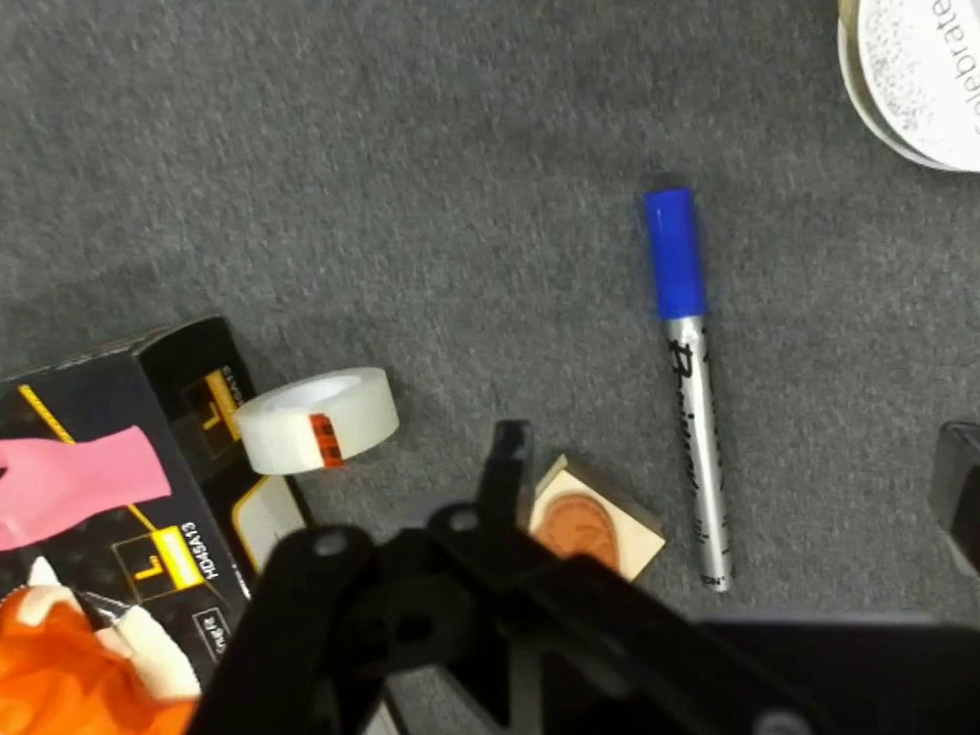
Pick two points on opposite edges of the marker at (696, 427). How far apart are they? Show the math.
Actual size ≈ 16.3 cm
Edges: (666, 189), (718, 591)
Size in pixels = √((718 − 666)² + (591 − 189)²) = 405 px
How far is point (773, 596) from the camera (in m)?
0.33
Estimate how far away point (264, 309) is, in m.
0.29
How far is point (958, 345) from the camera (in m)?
0.29
